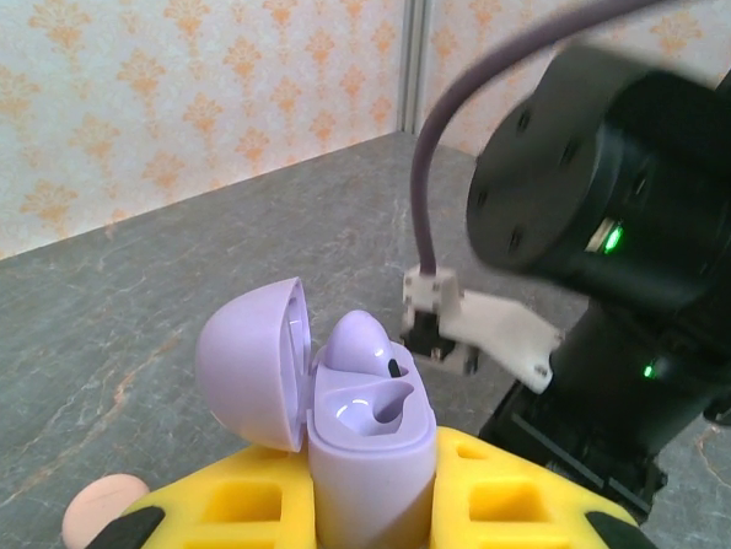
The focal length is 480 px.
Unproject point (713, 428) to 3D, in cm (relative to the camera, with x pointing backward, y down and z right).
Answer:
(-37.4, 12.0, 27.3)

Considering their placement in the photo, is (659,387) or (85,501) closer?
(659,387)

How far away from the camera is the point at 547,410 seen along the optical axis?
0.644 ft

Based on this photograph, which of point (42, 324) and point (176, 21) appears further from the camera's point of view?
point (176, 21)

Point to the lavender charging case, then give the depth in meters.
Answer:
[370,473], 0.066 meters

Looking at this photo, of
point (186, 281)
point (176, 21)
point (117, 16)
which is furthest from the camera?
point (176, 21)

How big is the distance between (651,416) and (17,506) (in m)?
0.365

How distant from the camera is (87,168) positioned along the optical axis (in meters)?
0.580

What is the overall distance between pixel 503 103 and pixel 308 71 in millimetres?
325

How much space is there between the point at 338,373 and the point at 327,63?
2.540 feet

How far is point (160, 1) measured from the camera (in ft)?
1.851

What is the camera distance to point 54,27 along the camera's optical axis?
1.652ft

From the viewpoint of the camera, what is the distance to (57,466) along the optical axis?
1.080 feet

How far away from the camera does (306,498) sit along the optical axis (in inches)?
2.55

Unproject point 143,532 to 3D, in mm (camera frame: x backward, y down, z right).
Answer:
(-56, 31, -26)

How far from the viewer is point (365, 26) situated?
31.34 inches

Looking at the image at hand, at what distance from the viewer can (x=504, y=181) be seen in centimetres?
15.1

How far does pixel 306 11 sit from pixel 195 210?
339 millimetres
